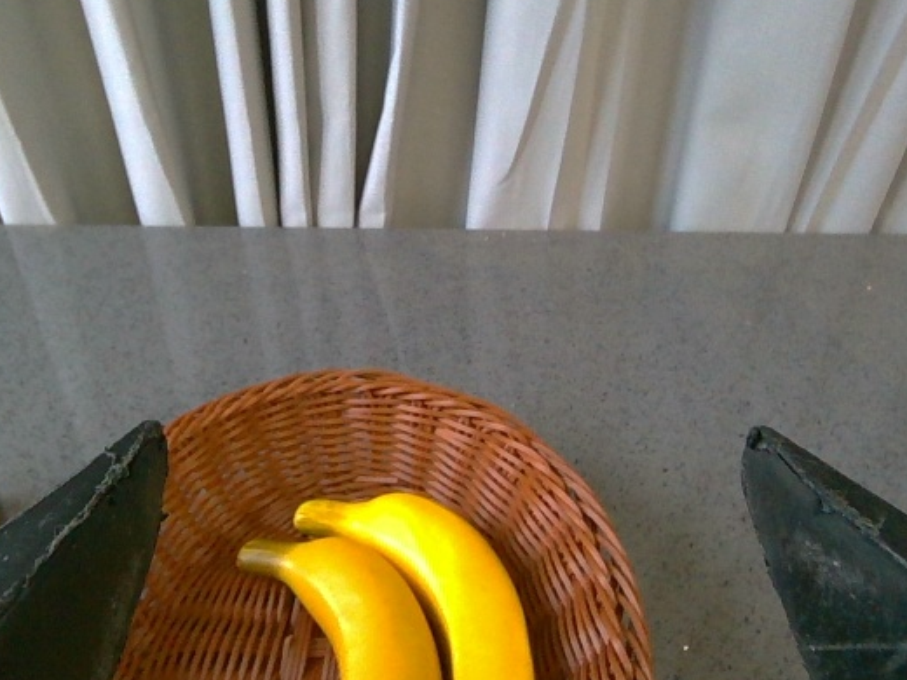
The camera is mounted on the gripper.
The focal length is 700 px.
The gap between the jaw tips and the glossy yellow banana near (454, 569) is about 20.6 cm.
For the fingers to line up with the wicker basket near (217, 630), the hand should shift 8.8 cm left.
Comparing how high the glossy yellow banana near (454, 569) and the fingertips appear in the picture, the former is lower.
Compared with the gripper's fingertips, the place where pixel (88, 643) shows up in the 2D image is lower.
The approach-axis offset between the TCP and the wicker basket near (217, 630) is 11.2 cm.
